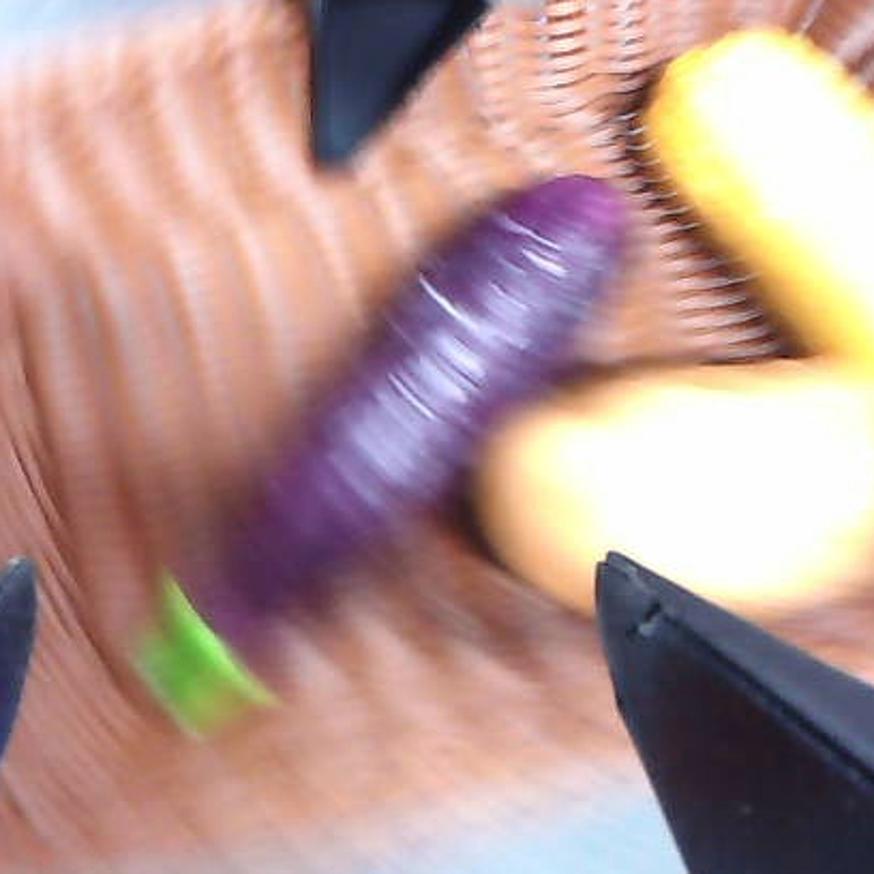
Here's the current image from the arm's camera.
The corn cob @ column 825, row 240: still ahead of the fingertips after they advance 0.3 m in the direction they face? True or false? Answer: false
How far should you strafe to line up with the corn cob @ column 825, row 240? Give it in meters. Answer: right: 0.143 m
